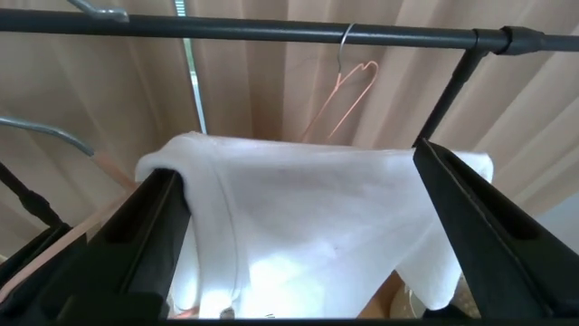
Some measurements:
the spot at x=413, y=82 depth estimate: 0.62 m
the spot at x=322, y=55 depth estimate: 0.57 m
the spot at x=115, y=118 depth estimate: 0.60 m
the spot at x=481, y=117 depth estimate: 0.71 m
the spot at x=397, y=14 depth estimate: 0.49 m
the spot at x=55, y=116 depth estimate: 0.55 m
